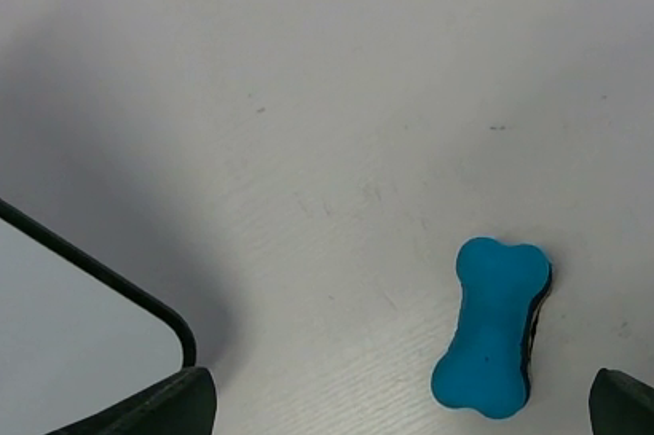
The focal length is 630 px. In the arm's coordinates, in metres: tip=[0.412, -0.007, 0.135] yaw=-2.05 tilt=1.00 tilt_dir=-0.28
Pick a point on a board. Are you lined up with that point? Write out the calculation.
Board: at (7, 313)
Going straight down, the gripper lands at: (472, 366)
Gap right in the image: about -0.185 m
Gap up in the image: about 0.021 m
Image right, in the arm's axes = (cos(yaw), sin(yaw)) = (cos(-2.05), sin(-2.05)) = (-0.461, -0.887)
Image up, in the arm's axes = (-sin(yaw), cos(yaw)) = (0.887, -0.461)
Move = gap right * image right + gap up * image up = -0.185 * (-0.461, -0.887) + 0.021 * (0.887, -0.461) = (0.104, 0.154) m
New position = tip + move = (0.412, -0.007) + (0.104, 0.154) = (0.516, 0.147) m
Distance to move = sqrt(0.104^2 + 0.154^2) = 0.186 m
Lined up (within 0.02 m)? 0.186 >= 0.02, so no
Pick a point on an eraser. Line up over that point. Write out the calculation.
Eraser: at (493, 325)
Going straight down, the gripper lands at: (472, 366)
Gap right in the image: about 0.009 m
Gap up in the image: about 0.016 m
Image right, in the arm's axes = (cos(yaw), sin(yaw)) = (cos(-2.05), sin(-2.05)) = (-0.461, -0.887)
Image up, in the arm's axes = (-sin(yaw), cos(yaw)) = (0.887, -0.461)
Move = gap right * image right + gap up * image up = 0.009 * (-0.461, -0.887) + 0.016 * (0.887, -0.461) = (0.010, -0.015) m
New position = tip + move = (0.412, -0.007) + (0.010, -0.015) = (0.422, -0.022) m
Distance to move = sqrt(0.010^2 + (-0.015)^2) = 0.018 m
Lined up to begin with (within 0.02 m)? 0.018 < 0.02, so yes
